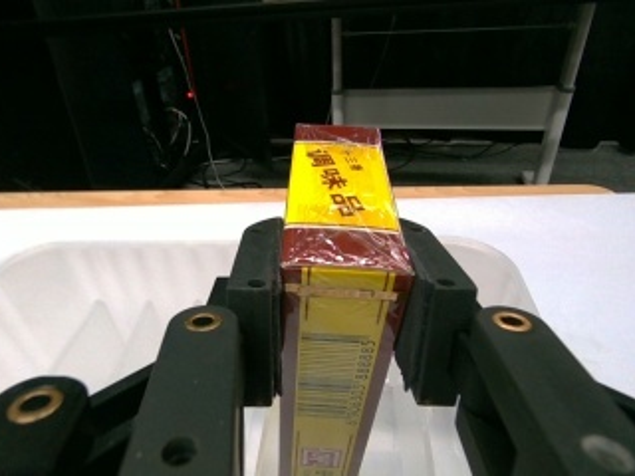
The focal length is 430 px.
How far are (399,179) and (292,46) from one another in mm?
718

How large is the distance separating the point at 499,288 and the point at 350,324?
11.6 cm

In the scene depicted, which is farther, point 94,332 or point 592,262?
point 592,262

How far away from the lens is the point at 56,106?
1185 mm

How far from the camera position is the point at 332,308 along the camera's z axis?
0.085 metres

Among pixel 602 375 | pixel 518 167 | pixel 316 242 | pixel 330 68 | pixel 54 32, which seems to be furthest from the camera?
pixel 518 167

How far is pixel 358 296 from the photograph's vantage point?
0.083m

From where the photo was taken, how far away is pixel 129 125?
1413 millimetres

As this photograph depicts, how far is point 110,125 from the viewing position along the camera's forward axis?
1334mm

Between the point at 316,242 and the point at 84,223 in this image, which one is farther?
the point at 84,223

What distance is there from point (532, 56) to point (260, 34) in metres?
0.999

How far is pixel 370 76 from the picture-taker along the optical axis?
5.703ft

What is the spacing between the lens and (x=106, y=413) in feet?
0.210

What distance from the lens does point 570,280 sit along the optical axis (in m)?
0.303

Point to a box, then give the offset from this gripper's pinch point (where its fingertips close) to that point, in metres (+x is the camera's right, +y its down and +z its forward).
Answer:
(338, 298), offset (0.001, 0.005, -0.029)

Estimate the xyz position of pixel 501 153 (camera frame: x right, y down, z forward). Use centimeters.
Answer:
(83.0, -38.3, 199.7)

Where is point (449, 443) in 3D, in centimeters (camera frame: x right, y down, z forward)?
(6.3, 9.8, 20.9)

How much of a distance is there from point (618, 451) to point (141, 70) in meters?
1.869
